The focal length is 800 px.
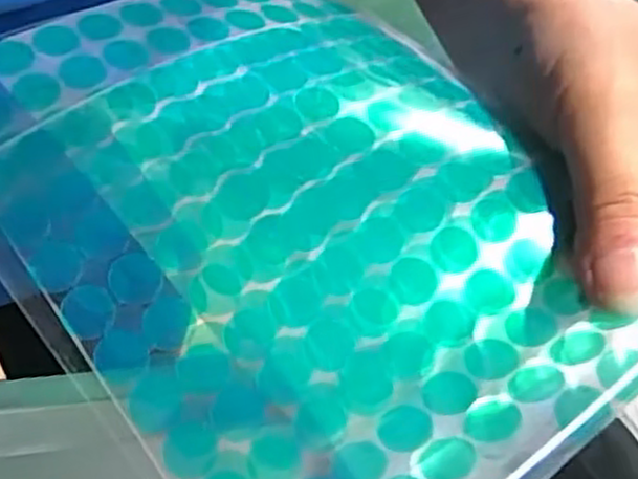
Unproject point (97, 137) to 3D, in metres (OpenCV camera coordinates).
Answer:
(-0.054, -0.024, 0.192)

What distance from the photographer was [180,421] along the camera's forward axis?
17.5cm

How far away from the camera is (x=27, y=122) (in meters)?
0.192

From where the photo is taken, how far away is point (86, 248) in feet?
0.596

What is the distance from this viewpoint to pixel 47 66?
0.657ft

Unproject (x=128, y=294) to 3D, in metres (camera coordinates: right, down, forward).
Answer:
(-0.044, 0.012, 0.179)

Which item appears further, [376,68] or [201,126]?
[376,68]

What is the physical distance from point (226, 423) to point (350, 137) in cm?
7.7

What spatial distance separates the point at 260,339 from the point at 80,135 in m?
0.066

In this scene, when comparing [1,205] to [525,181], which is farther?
[525,181]

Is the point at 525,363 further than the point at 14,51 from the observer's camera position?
No

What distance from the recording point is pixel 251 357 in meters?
0.182

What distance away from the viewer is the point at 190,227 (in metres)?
0.188

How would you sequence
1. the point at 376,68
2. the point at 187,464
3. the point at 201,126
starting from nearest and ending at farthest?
the point at 187,464 → the point at 201,126 → the point at 376,68

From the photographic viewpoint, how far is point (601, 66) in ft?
0.656

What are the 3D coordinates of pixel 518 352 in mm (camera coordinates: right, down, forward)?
(44, 25, 183)

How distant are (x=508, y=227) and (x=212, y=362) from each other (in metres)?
0.079

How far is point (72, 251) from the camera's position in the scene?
181mm

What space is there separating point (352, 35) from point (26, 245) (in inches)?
4.48

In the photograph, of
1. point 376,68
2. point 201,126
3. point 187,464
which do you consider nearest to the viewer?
point 187,464

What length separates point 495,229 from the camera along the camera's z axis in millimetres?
199

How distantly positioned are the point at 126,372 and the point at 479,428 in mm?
77

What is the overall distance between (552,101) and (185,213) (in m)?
0.096
